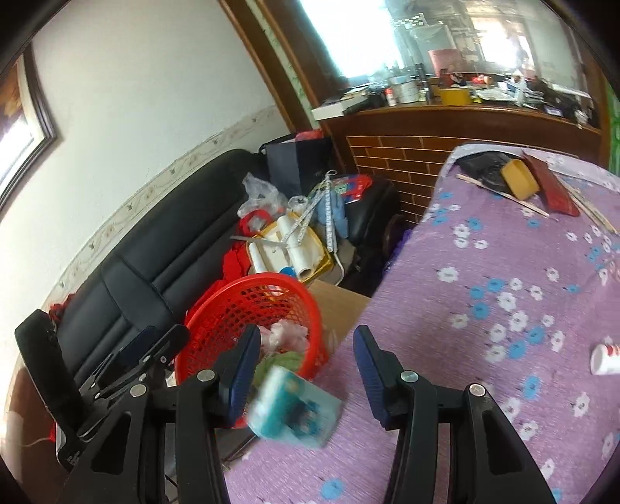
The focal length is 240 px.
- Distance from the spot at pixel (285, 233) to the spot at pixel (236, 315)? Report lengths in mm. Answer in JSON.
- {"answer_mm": 543}
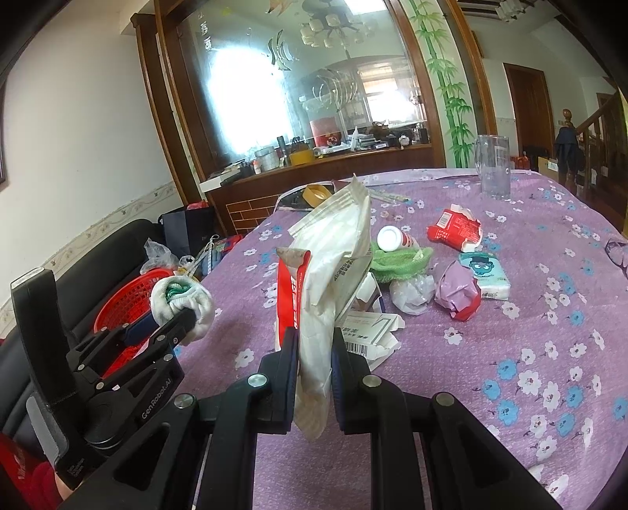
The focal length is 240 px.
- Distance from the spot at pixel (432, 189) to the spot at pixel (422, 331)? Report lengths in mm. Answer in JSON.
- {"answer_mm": 488}
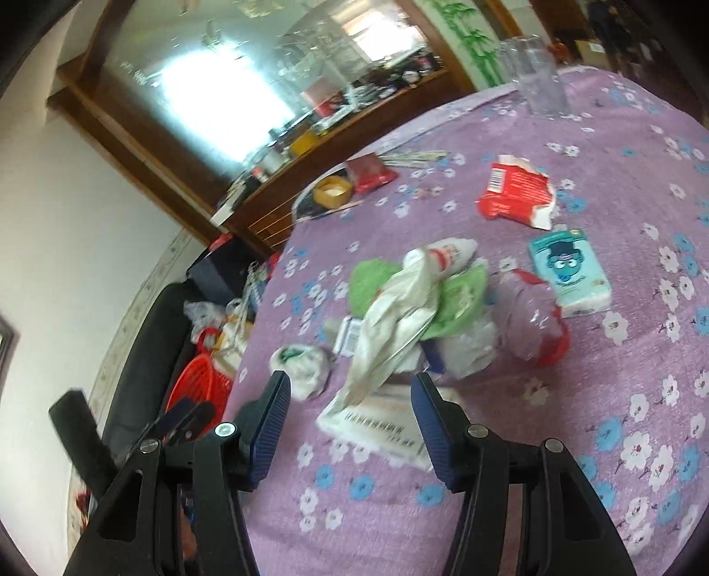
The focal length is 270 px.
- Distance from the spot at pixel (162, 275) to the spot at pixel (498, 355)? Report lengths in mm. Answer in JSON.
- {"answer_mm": 1731}
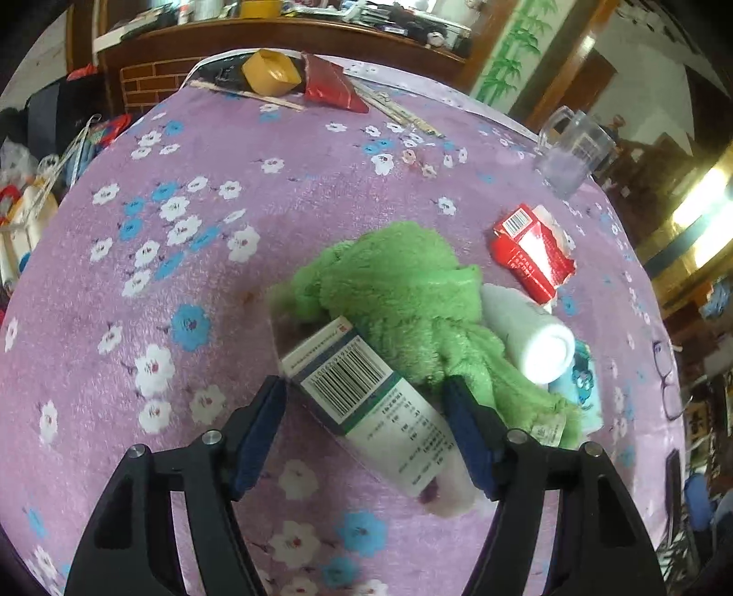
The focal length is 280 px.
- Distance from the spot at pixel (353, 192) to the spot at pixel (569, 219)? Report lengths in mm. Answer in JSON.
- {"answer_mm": 347}
